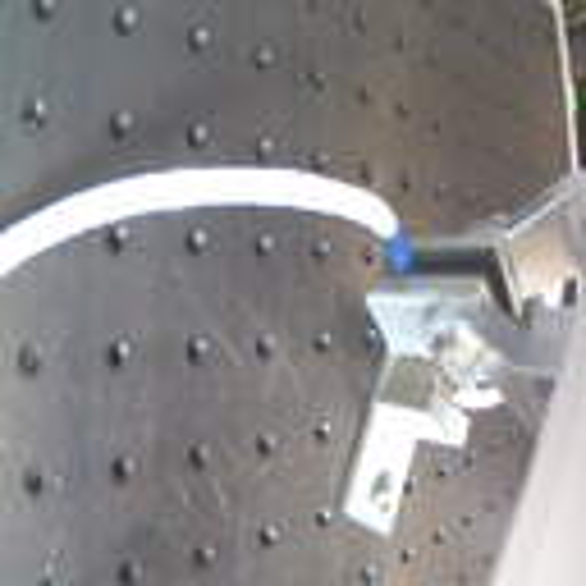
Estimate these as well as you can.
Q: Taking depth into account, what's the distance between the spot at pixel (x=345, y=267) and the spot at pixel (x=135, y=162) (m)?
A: 0.084m
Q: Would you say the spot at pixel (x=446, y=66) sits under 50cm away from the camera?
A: yes
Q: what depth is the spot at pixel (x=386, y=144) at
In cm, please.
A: 19.8cm
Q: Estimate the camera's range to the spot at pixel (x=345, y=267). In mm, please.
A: 182mm
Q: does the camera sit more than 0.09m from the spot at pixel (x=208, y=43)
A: yes
